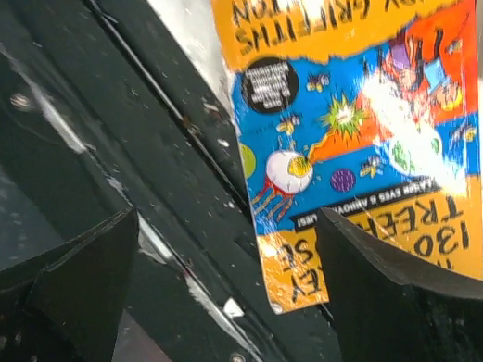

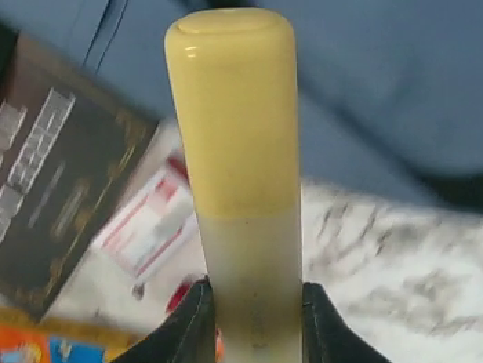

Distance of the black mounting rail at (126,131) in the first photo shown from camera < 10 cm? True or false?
False
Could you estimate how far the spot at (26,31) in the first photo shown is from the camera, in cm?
22.5
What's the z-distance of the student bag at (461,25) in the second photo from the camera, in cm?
19.3
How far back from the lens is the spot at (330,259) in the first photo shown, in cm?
12.7
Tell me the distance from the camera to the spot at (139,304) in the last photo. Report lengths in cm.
33.4
